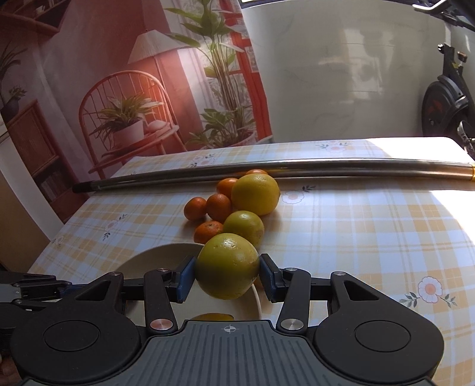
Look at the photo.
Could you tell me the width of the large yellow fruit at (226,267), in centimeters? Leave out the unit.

3.7

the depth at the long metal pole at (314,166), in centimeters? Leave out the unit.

30.4

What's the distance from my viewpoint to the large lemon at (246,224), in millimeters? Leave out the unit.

226

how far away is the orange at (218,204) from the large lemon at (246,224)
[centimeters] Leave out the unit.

6.8

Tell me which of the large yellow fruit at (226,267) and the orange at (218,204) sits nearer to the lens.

large yellow fruit

